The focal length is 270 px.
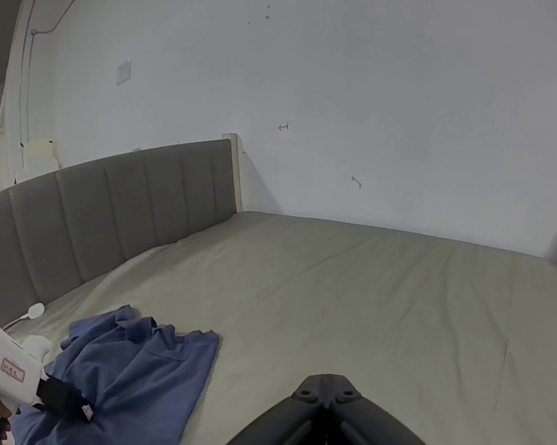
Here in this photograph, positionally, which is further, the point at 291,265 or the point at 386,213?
the point at 386,213

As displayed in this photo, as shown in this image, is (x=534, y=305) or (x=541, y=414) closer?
(x=541, y=414)

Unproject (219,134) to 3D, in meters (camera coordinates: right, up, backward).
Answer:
(-0.308, 0.455, -1.360)

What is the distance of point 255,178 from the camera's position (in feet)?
4.32

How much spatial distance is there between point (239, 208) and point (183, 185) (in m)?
0.39

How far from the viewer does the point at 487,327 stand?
1.310 feet

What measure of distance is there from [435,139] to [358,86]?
350mm

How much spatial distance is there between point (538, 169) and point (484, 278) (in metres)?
0.50

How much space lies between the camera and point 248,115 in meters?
1.24

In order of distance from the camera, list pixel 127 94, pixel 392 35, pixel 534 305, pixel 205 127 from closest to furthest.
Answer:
pixel 534 305, pixel 392 35, pixel 205 127, pixel 127 94

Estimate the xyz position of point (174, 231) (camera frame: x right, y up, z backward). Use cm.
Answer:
(-40.6, -2.6, -102.8)

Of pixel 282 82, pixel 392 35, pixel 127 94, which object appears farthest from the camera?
pixel 127 94

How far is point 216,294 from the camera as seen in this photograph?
0.61 meters

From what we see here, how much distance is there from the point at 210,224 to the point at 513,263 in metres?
1.19

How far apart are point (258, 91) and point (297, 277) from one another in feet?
2.99

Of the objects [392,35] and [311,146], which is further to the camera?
[311,146]

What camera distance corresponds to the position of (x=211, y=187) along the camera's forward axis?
1.18 m

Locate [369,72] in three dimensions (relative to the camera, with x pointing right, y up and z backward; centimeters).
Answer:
(31.5, 58.1, -90.5)

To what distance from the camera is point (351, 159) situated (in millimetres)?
1040

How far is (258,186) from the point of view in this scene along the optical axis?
4.327ft

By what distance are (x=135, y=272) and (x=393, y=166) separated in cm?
95.4

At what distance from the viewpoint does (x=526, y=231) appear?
0.71 metres

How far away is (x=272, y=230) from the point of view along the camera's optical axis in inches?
40.69
